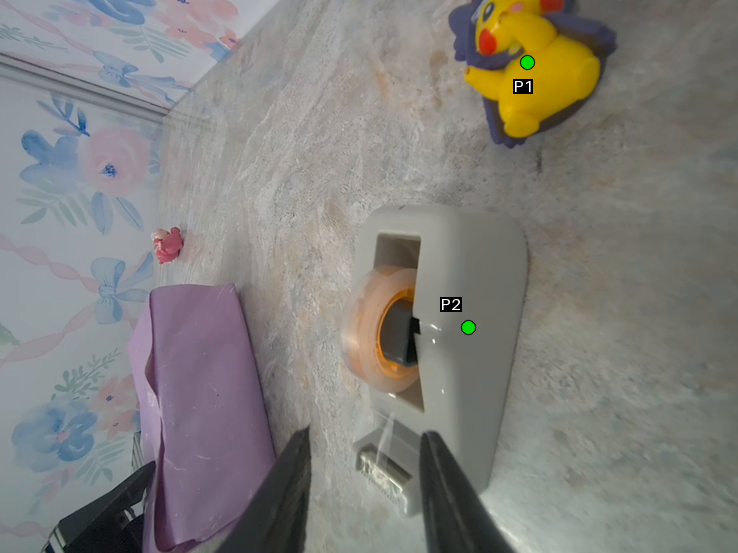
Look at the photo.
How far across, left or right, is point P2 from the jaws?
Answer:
right: 1.5 inches
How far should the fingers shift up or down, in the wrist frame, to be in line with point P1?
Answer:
up: 3.8 inches
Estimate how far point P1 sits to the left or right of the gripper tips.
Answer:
right: 2.2 inches
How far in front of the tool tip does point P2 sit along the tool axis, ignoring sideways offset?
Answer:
1.3 inches
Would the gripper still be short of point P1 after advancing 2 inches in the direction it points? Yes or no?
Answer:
yes
